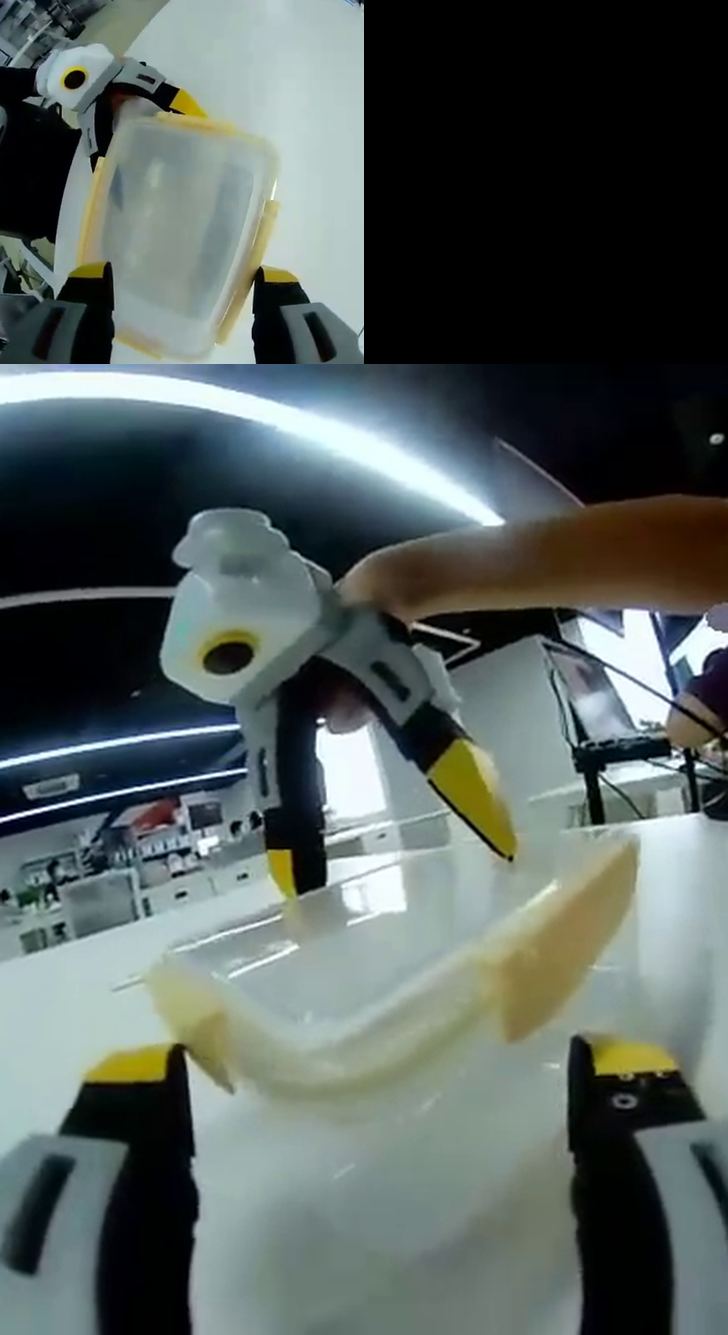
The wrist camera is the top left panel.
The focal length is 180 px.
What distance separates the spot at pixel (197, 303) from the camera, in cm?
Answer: Roughly 17.2 cm.
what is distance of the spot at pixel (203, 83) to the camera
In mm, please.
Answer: The camera is 217 mm from the spot at pixel (203, 83).
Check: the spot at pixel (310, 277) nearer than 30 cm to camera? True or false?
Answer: true
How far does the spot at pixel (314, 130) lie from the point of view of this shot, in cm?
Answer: 17.1 cm from the camera.
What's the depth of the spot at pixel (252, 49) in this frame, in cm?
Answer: The depth is 21.3 cm.
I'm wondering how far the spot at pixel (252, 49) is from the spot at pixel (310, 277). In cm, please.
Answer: Best guess: 33.8 cm.
